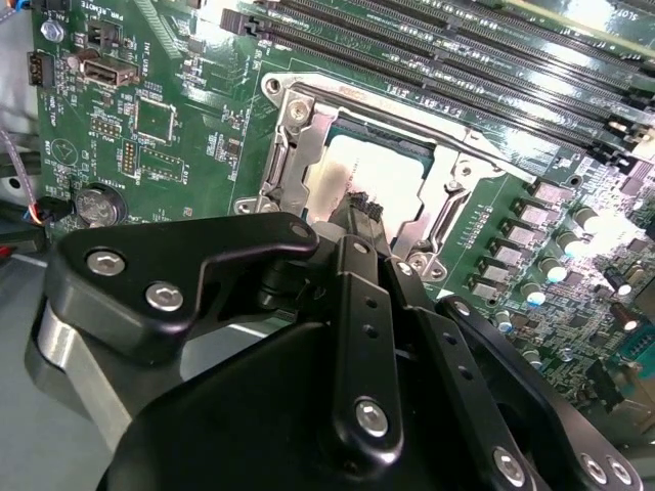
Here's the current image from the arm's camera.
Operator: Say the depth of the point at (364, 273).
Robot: 4.5 inches
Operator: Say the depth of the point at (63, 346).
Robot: 3.0 inches
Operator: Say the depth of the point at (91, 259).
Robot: 2.9 inches
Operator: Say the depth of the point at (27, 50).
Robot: 6.8 inches
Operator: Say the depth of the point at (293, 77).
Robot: 6.0 inches
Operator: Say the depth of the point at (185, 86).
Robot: 6.3 inches
